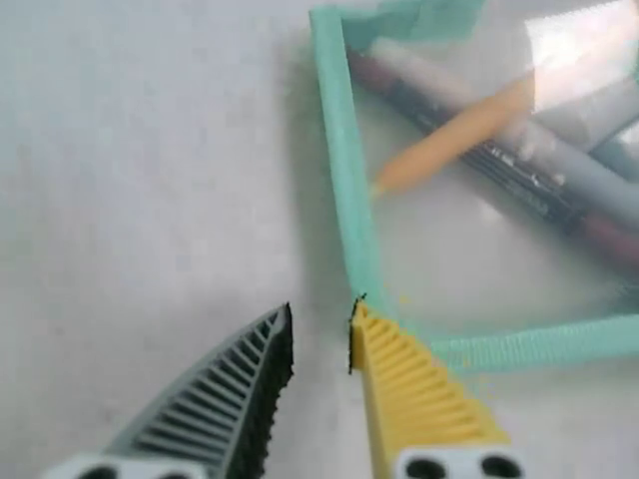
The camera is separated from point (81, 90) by 7.0 inches.
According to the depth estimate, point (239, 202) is 6.5 inches from the camera.
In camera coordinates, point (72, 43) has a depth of 7.2 inches.
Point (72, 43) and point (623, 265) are 8.9 inches apart.
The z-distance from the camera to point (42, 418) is 5.8 inches.
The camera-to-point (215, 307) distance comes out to 6.1 inches.
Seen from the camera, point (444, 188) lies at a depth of 6.6 inches.
